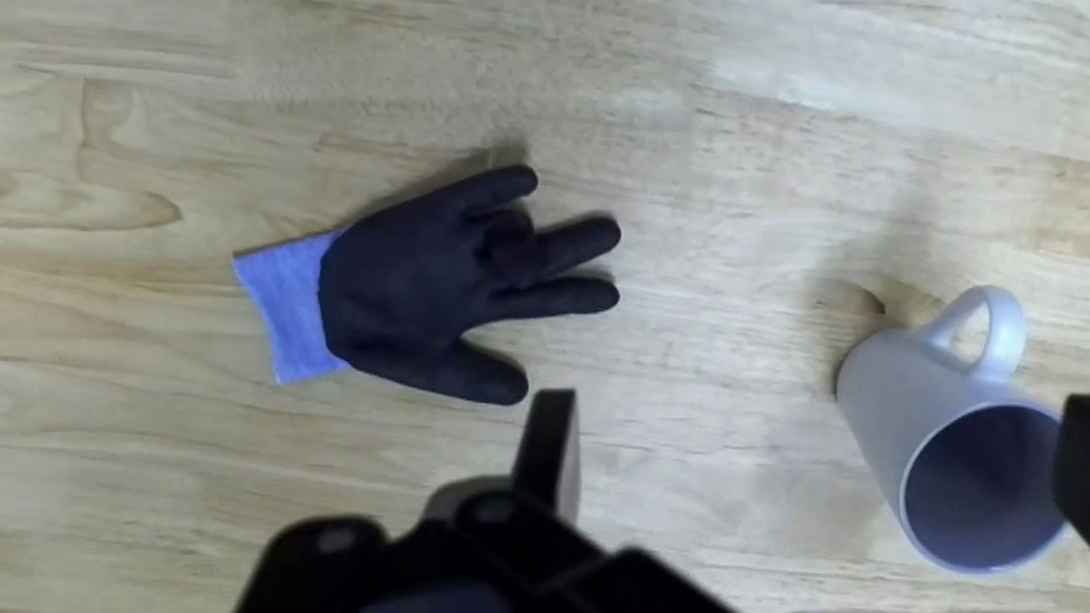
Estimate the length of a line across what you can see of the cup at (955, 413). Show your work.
Real size ≈ 12.4 cm
Edge pixels: (917, 330), (1025, 561)
Size in pixels = √((1025 - 917)² + (561 - 330)²) = 255 px
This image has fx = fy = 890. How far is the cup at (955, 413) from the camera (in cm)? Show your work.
Distance from the camera = focal length × real size / size in pixels = 890 × 12.4 / 255 = 43.3 cm
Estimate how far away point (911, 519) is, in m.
0.412
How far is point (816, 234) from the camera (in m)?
0.479
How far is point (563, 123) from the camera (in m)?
0.452
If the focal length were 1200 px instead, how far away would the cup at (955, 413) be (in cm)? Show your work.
Distance from the camera = focal length × real size / size in pixels = 1200 × 12.4 / 255 = 58.4 cm
